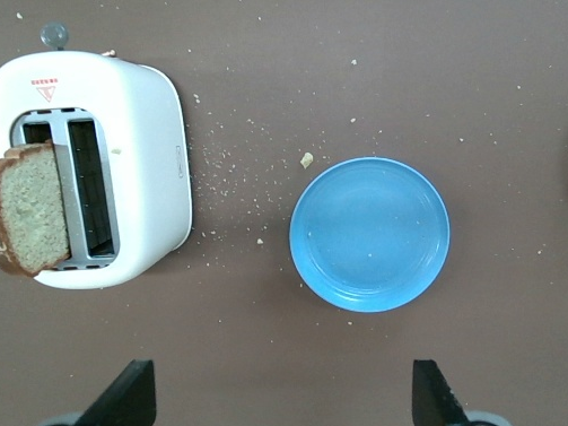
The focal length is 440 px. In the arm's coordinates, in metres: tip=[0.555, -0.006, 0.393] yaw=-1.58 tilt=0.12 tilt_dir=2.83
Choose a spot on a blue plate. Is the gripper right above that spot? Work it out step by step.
Blue plate: at (370, 224)
Going straight down, the gripper lands at: (316, 191)
Gap right in the image ≈ 0.068 m
Gap up in the image ≈ -0.045 m
Image right, in the arm's axes = (cos(yaw), sin(yaw)) = (cos(-1.58), sin(-1.58)) = (-0.009, -1.000)
Image up, in the arm's axes = (-sin(yaw), cos(yaw)) = (1.000, -0.009)
Move = gap right · image right + gap up · image up = 0.068 · (-0.009, -1.000) + (-0.045) · (1.000, -0.009) = (-0.046, -0.068) m
Goal = tip + move = (0.555, -0.006) + (-0.046, -0.068) = (0.509, -0.074) m
Length of the move = √((-0.046)² + (-0.068)²) = 0.082 m
Lined up (within 0.02 m)? 0.082 ≥ 0.02, so no
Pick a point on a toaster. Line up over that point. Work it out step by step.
Toaster: at (110, 111)
Going straight down, the gripper lands at: (316, 191)
Gap right in the image ≈ -0.177 m
Gap up in the image ≈ 0.100 m
Image right, in the arm's axes = (cos(yaw), sin(yaw)) = (cos(-1.58), sin(-1.58)) = (-0.009, -1.000)
Image up, in the arm's axes = (-sin(yaw), cos(yaw)) = (1.000, -0.009)
Move = gap right · image right + gap up · image up = -0.177 · (-0.009, -1.000) + 0.100 · (1.000, -0.009) = (0.102, 0.176) m
Goal = tip + move = (0.555, -0.006) + (0.102, 0.176) = (0.657, 0.170) m
Length of the move = √(0.102² + 0.176²) = 0.203 m
Lined up already (within 0.02 m)? 0.203 ≥ 0.02, so no
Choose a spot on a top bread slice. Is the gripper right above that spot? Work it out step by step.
Top bread slice: at (19, 201)
Going straight down, the gripper lands at: (316, 191)
Gap right in the image ≈ -0.234 m
Gap up in the image ≈ 0.030 m, ignoring height (the point only appears below the landing spot because of the viewpoint)
Image right, in the arm's axes = (cos(yaw), sin(yaw)) = (cos(-1.58), sin(-1.58)) = (-0.009, -1.000)
Image up, in the arm's axes = (-sin(yaw), cos(yaw)) = (1.000, -0.009)
Move = gap right · image right + gap up · image up = -0.234 · (-0.009, -1.000) + 0.030 · (1.000, -0.009) = (0.032, 0.234) m
Goal = tip + move = (0.555, -0.006) + (0.032, 0.234) = (0.587, 0.228) m
Length of the move = √(0.032² + 0.234²) = 0.236 m
Lined up (within 0.02 m)? 0.236 ≥ 0.02, so no
